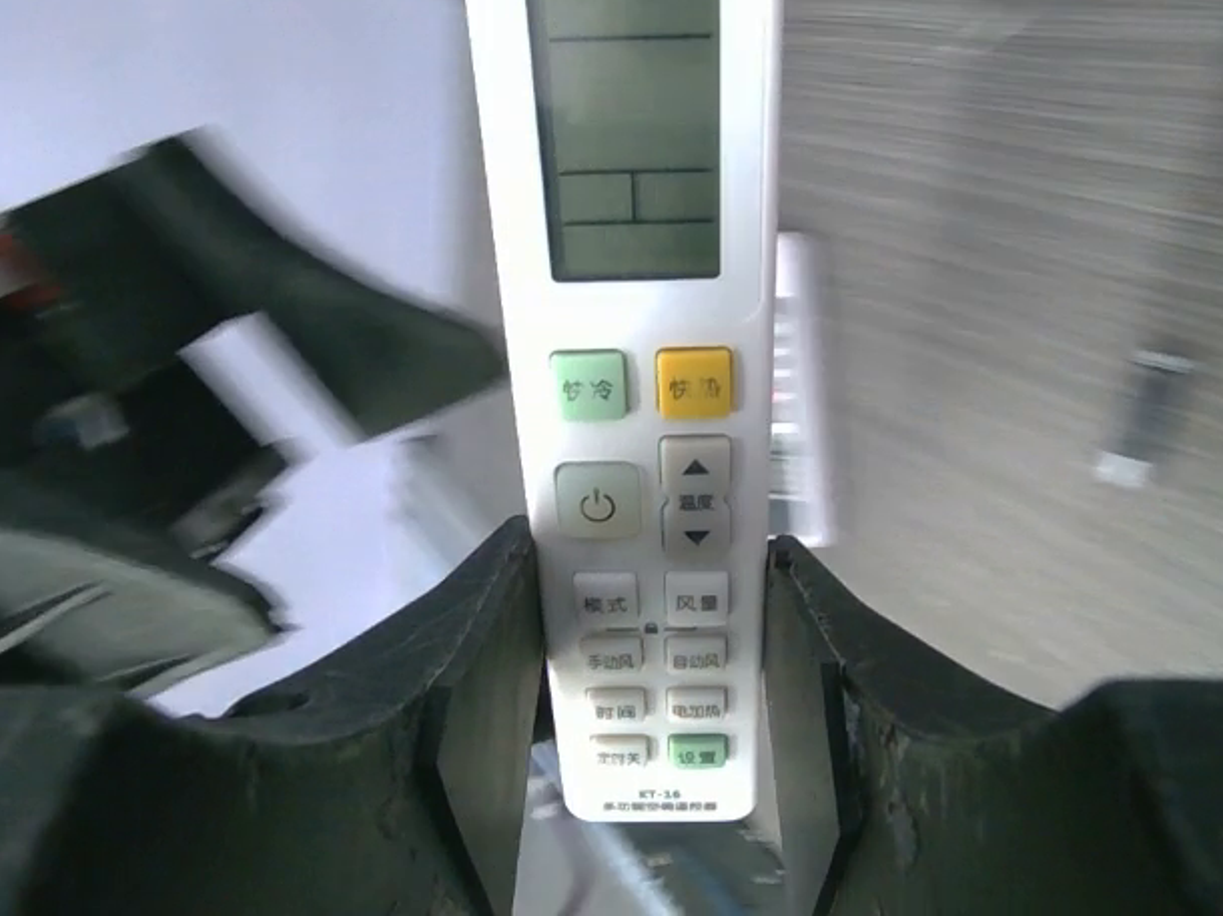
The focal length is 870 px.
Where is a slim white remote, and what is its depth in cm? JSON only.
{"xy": [624, 43], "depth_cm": 9.2}
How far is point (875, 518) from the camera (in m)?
0.344
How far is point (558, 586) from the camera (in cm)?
12.6
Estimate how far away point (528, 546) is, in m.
0.123
